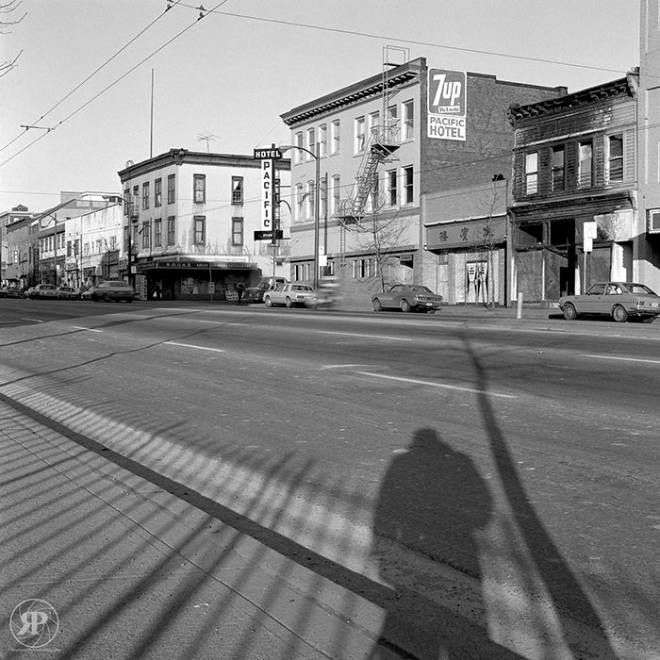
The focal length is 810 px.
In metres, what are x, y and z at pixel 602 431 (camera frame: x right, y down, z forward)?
(2.43, 0.90, 7.20)

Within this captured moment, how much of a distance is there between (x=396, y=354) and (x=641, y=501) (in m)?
9.02

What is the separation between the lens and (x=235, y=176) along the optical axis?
7688 cm

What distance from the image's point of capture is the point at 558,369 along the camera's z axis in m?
11.5

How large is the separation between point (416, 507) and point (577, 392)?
4773 millimetres

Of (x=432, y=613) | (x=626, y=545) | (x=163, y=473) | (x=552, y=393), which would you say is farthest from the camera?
(x=552, y=393)

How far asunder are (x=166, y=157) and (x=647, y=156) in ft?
172

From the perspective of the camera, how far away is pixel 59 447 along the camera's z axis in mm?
7316

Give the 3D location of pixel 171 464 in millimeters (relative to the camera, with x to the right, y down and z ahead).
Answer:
(-1321, 1117, 6719)

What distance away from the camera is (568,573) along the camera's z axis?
13.2 feet

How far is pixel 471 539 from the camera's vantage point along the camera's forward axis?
457cm

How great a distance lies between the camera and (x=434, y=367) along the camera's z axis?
12.1 meters

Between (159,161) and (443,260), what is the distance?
138ft

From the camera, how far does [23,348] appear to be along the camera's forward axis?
17531 millimetres

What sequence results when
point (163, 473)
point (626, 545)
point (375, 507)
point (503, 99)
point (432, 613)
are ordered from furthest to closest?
point (503, 99) → point (163, 473) → point (375, 507) → point (626, 545) → point (432, 613)

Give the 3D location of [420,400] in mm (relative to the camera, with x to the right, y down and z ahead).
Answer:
(1018, 794, 9133)

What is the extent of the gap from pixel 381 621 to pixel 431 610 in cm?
27

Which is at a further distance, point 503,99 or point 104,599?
point 503,99

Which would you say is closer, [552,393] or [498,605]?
[498,605]

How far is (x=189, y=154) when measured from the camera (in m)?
74.4

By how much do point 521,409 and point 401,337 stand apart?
358 inches

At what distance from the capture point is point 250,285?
250 feet

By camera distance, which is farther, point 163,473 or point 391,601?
point 163,473
